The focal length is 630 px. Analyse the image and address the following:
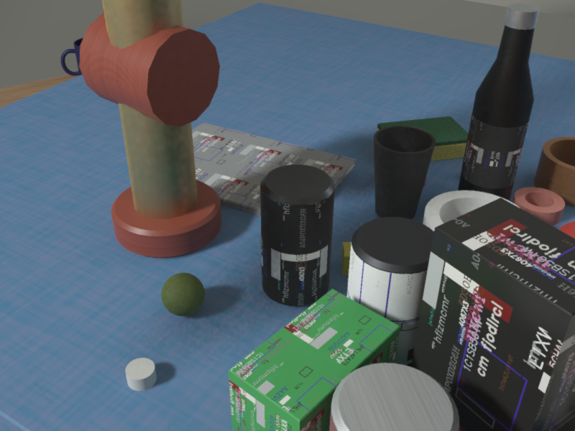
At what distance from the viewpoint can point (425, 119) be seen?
2.878 ft

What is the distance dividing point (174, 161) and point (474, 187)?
336 millimetres

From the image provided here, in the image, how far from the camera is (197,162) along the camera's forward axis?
80.9cm

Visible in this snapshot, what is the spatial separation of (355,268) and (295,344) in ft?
0.286

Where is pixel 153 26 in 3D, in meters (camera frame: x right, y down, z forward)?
(-0.116, -0.164, 0.547)

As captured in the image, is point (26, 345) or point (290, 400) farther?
point (26, 345)

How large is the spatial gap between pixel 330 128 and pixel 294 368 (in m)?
0.544

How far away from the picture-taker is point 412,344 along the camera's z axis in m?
0.520

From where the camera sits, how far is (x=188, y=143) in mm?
633

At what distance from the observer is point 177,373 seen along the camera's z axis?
528 millimetres

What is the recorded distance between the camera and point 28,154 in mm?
843

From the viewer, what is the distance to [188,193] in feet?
2.157

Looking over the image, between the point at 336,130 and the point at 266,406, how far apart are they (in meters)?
0.564

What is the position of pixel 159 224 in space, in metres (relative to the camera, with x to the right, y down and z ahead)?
(-0.131, 0.009, 0.649)

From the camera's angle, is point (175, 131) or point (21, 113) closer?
point (175, 131)

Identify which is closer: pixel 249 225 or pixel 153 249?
pixel 153 249

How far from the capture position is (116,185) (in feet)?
2.555
